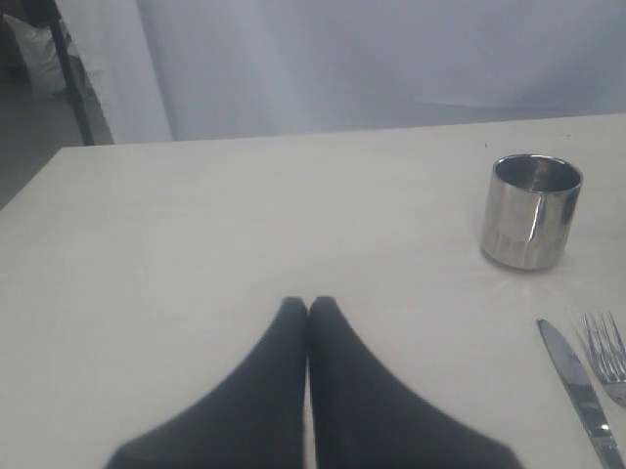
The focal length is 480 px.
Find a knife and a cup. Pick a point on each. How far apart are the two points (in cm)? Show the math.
Knife: at (574, 378), depth: about 31.6 cm
Cup: at (553, 181), depth: about 41.6 cm
Difference in the image plane: about 14.0 cm
Depth difference = 41.6 - 31.6 = 10.0 cm
Total distance = sqrt(difference in the image plane^2 + depth difference^2) = sqrt(14.0^2 + 10.0^2) = 17.2 cm
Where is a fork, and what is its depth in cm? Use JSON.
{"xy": [603, 341], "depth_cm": 34.0}
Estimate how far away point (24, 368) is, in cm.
36.1
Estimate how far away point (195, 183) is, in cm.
58.7
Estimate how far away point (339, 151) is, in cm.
63.9
